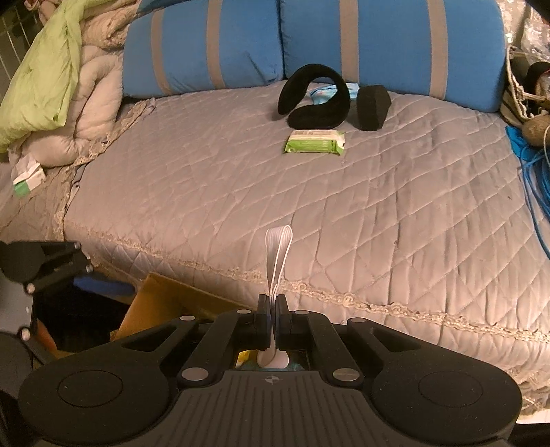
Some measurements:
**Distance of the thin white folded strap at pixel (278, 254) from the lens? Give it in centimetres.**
about 15.1 cm

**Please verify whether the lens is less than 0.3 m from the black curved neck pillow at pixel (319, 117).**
no

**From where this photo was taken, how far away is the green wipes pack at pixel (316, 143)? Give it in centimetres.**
about 40.0 cm

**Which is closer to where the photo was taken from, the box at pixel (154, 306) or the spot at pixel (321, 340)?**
the spot at pixel (321, 340)

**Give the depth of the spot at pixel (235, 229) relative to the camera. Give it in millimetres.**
about 347 mm

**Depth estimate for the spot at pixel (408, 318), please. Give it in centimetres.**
about 24.8 cm

